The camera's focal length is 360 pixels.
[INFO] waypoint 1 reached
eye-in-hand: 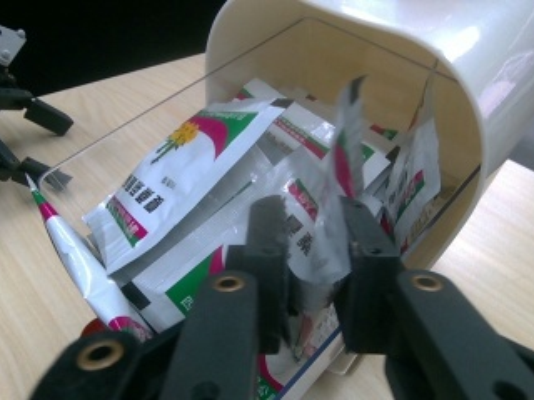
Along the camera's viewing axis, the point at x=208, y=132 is 14 cm out.
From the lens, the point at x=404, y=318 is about 7 cm away.
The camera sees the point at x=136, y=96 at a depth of 45 cm.
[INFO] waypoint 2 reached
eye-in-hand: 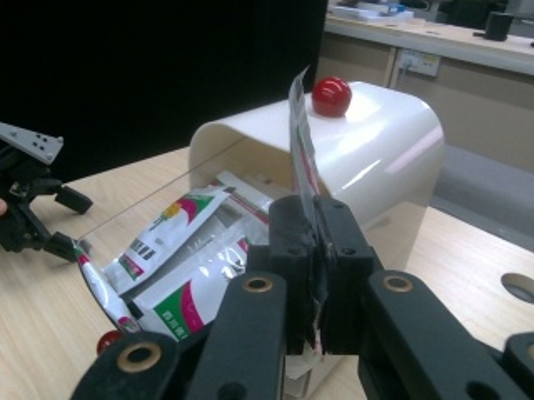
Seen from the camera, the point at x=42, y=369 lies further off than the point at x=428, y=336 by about 24 cm.
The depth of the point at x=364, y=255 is 8 cm.
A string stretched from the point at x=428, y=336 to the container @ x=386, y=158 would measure 17 cm.
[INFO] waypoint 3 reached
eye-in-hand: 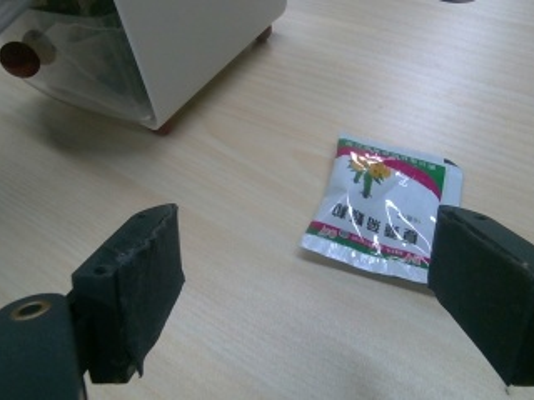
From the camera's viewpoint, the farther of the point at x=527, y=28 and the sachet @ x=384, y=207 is the point at x=527, y=28.
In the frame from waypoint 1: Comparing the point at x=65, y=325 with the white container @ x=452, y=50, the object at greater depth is the point at x=65, y=325.
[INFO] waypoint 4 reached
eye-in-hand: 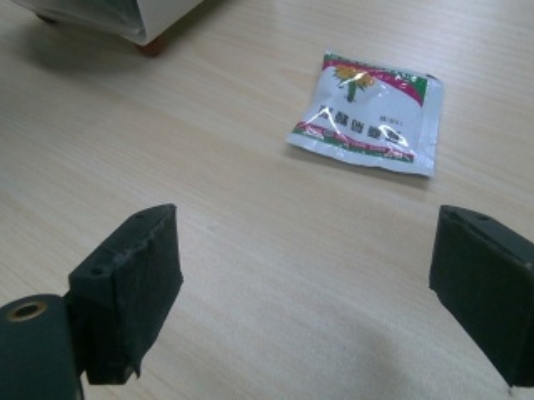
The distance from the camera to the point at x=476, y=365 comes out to 12 cm.
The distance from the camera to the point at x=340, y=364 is 12 cm.
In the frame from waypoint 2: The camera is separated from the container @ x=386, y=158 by 22 cm.
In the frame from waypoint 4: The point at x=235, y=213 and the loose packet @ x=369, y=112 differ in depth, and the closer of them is the point at x=235, y=213.
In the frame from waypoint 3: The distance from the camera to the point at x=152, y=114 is 20 cm.
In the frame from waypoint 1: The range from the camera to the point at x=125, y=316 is 9 cm.
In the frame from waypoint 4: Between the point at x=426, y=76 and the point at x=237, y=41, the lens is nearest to the point at x=426, y=76.
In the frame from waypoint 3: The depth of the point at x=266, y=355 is 15 cm.
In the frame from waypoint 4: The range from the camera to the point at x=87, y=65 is 22 cm.
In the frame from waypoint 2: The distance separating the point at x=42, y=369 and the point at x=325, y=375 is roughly 23 cm.
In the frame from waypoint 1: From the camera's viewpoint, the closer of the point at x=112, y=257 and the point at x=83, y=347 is the point at x=83, y=347.
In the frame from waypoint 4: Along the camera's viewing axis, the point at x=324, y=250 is 15 cm out.
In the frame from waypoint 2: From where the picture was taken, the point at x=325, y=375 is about 31 cm away.
